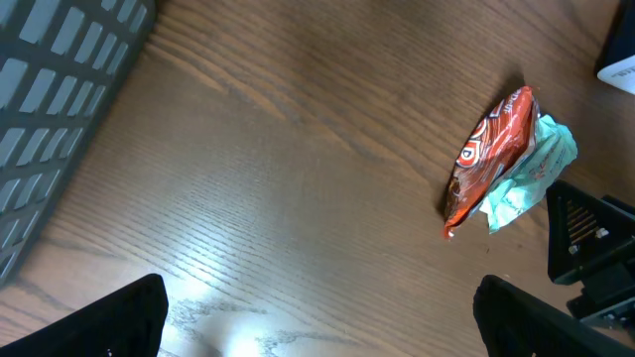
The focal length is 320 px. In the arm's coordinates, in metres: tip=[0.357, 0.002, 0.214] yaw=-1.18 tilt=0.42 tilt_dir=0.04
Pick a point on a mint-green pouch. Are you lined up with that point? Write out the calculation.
Mint-green pouch: at (517, 191)
Going straight down, the gripper lands at: (284, 198)
Gap right in the image ≈ 0.216 m
Gap up in the image ≈ 0.010 m
Image right, in the arm's axes = (cos(yaw), sin(yaw)) = (cos(-1.18), sin(-1.18)) = (0.381, -0.925)
Image up, in the arm's axes = (-sin(yaw), cos(yaw)) = (0.925, 0.381)
Move = gap right × image right + gap up × image up = 0.216 × (0.381, -0.925) + 0.010 × (0.925, 0.381) = (0.092, -0.196) m
Target = tip + move = (0.357, 0.002) + (0.092, -0.196) = (0.449, -0.194) m
Length of the move = √(0.092² + (-0.196)²) = 0.217 m
Lined up (within 0.02 m)? 0.217 ≥ 0.02, so no
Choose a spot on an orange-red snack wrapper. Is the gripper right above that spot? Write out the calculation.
Orange-red snack wrapper: at (501, 142)
Going straight down, the gripper lands at: (284, 198)
Gap right in the image ≈ 0.208 m
Gap up in the image ≈ 0.057 m
Image right, in the arm's axes = (cos(yaw), sin(yaw)) = (cos(-1.18), sin(-1.18)) = (0.381, -0.925)
Image up, in the arm's axes = (-sin(yaw), cos(yaw)) = (0.925, 0.381)
Move = gap right × image right + gap up × image up = 0.208 × (0.381, -0.925) + 0.057 × (0.925, 0.381) = (0.132, -0.171) m
Target = tip + move = (0.357, 0.002) + (0.132, -0.171) = (0.489, -0.169) m
Length of the move = √(0.132² + (-0.171)²) = 0.216 m
Lined up (within 0.02 m)? 0.216 ≥ 0.02, so no
